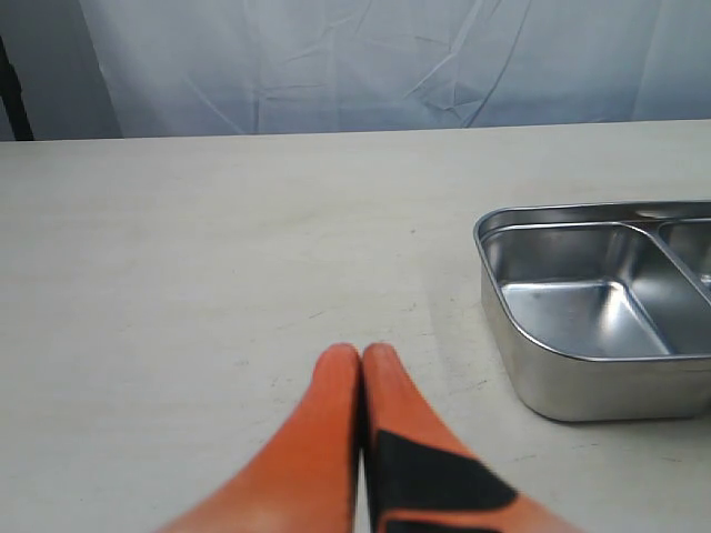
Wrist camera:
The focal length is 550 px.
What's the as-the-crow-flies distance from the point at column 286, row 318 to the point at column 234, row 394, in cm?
approx 7.3 centimetres
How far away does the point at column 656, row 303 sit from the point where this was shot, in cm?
Roughly 37.4 centimetres from the viewpoint.
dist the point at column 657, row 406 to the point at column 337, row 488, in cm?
Estimated: 29.3 centimetres.
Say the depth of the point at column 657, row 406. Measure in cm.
30.1 centimetres from the camera.
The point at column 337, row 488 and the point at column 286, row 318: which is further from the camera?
The point at column 286, row 318 sits farther back.
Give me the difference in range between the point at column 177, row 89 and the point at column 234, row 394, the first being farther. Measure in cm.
I'd say 38.6 centimetres.
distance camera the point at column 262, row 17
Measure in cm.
About 67.0 centimetres.
